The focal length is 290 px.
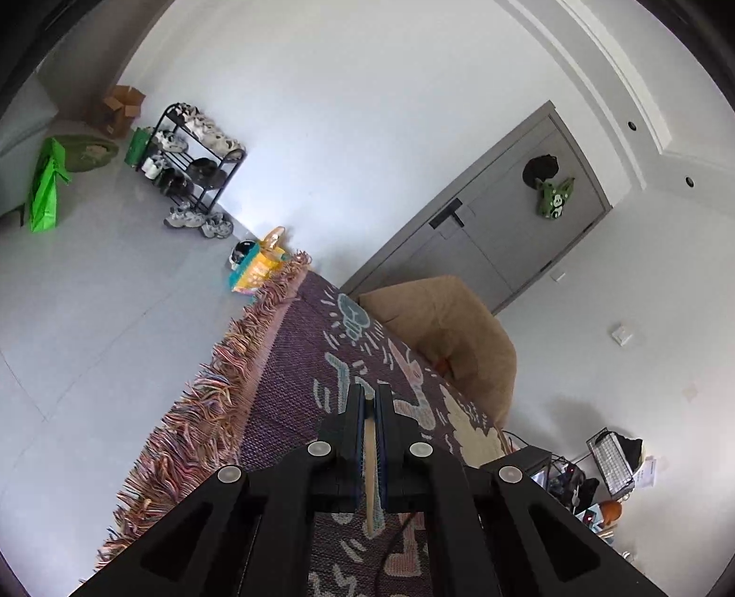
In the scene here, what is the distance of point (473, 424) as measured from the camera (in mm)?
581

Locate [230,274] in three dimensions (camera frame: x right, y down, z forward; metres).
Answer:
(-0.724, -0.133, 1.416)

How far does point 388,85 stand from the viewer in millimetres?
1294

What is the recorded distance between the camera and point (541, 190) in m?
1.444

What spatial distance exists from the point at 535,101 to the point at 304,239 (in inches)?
67.42

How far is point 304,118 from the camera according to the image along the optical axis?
140.2cm

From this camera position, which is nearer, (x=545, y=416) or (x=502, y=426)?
(x=502, y=426)

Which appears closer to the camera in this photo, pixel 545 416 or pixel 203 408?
pixel 203 408

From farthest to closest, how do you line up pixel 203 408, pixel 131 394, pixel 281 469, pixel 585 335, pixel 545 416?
pixel 585 335 → pixel 545 416 → pixel 131 394 → pixel 203 408 → pixel 281 469

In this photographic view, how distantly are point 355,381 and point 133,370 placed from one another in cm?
85.8

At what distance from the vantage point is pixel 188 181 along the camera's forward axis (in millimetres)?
1433

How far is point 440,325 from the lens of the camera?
2.587ft

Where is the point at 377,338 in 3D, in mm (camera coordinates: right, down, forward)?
(18, 72, 524)

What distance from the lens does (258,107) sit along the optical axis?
1360 mm

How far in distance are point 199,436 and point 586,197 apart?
2198mm

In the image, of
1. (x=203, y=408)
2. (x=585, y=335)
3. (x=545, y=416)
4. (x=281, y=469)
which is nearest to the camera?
(x=281, y=469)

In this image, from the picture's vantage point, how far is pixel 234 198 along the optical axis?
1636 millimetres

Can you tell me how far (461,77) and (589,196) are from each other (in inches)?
44.45

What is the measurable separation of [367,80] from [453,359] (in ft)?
4.920

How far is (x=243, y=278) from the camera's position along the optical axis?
4.490 ft

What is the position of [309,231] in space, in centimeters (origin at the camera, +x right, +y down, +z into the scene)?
(-35.5, -41.4, 172.1)

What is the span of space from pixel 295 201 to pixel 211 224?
525mm
